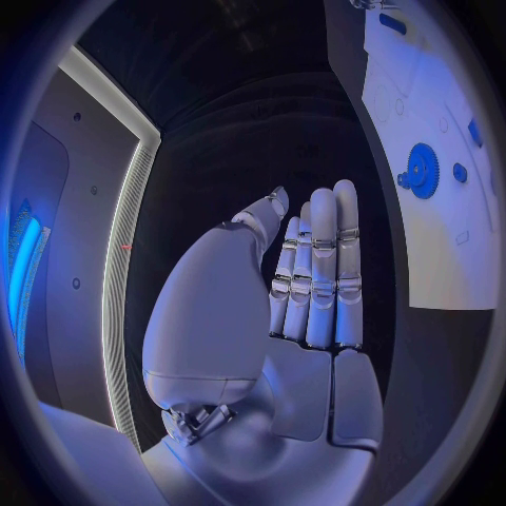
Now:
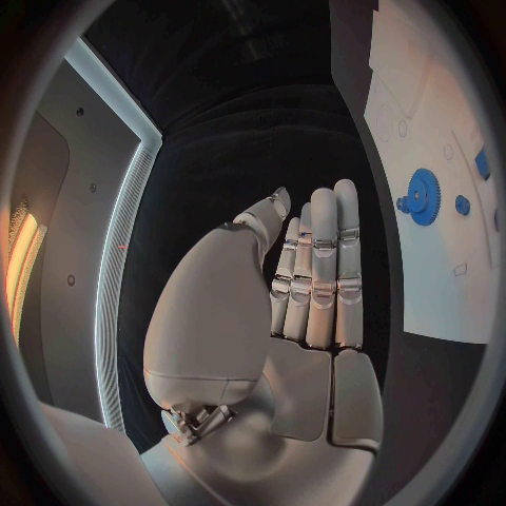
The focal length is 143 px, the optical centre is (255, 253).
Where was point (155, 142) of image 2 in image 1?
[154, 141]
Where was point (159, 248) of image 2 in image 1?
[163, 244]
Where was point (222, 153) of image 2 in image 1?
[222, 145]
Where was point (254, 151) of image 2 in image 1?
[254, 141]
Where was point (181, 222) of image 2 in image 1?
[184, 217]
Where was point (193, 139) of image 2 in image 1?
[192, 134]
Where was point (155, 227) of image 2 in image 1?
[158, 224]
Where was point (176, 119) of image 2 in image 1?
[173, 116]
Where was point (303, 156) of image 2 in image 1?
[302, 143]
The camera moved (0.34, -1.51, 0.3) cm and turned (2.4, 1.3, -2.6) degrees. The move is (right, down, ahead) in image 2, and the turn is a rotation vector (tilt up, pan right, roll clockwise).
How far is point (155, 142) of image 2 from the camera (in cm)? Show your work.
In image 1: (154, 141)
Lens distortion: too large to triangulate
Depth by eye: about 131.1 cm
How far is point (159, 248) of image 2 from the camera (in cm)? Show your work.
In image 1: (163, 244)
Lens distortion: too large to triangulate
Depth by eye: about 85.0 cm
